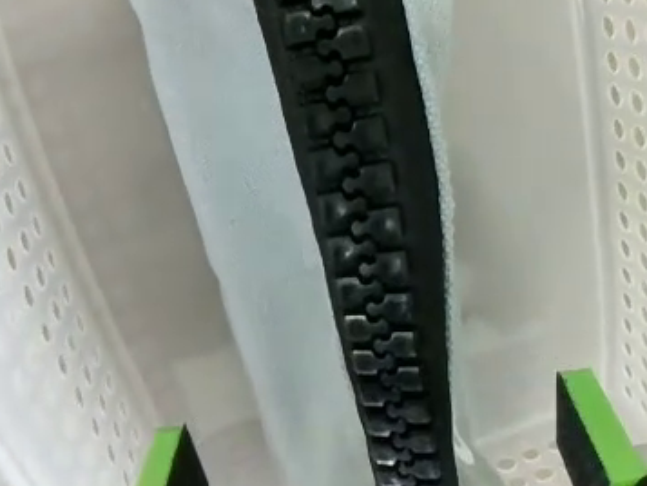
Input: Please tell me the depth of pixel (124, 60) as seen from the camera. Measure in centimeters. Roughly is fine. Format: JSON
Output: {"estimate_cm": 19}
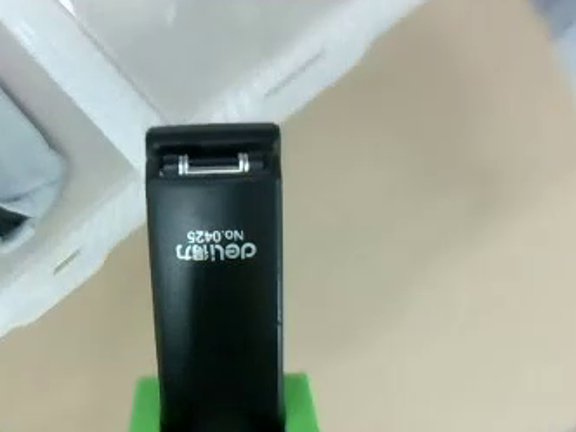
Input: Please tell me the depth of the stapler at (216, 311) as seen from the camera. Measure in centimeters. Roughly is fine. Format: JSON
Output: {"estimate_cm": 12}
